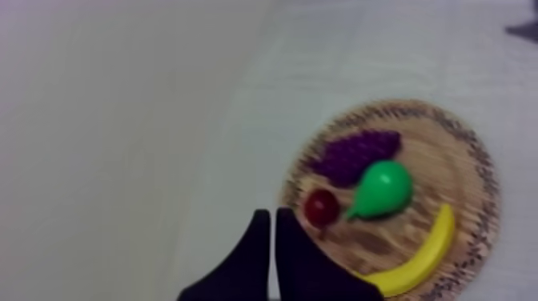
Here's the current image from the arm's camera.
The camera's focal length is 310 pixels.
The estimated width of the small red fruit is 5.0 centimeters.
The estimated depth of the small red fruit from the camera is 41.9 centimeters.
